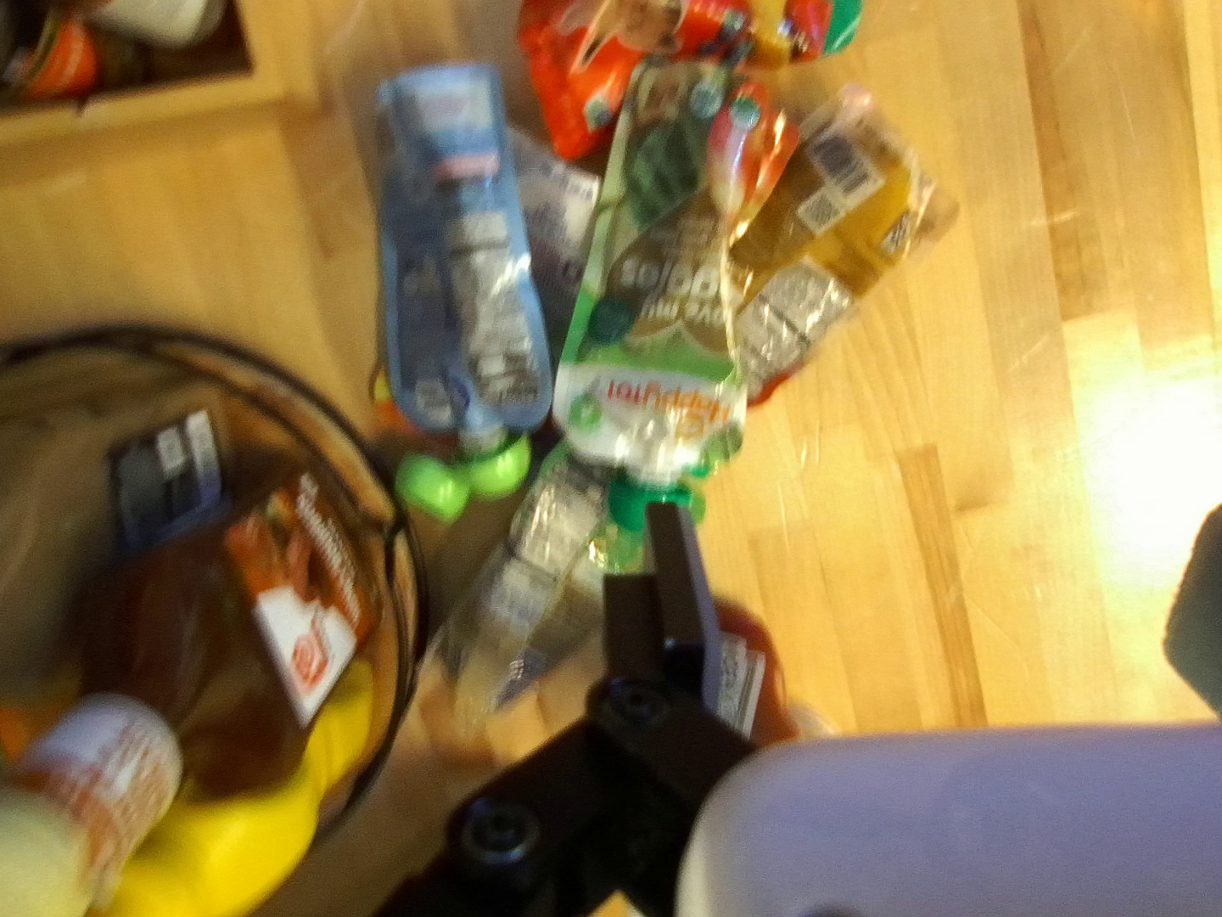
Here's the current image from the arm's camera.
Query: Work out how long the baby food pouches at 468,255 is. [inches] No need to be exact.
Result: Approximately 6 inches
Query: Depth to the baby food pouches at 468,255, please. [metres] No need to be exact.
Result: Approximately 0.32 metres
